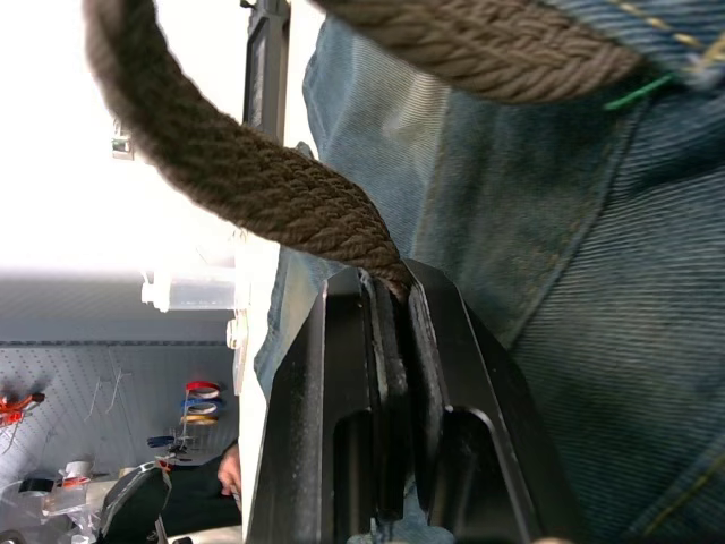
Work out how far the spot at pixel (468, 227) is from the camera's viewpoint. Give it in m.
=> Its depth is about 0.107 m.
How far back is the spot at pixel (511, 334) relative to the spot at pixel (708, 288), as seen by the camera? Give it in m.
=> The gap is 0.032 m.
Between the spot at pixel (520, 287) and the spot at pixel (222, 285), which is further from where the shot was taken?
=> The spot at pixel (222, 285), by depth.
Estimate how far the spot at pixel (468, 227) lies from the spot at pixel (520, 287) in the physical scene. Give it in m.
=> Straight line: 0.021 m.
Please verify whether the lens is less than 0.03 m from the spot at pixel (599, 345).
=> no
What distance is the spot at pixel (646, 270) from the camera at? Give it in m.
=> Estimated at 0.071 m.
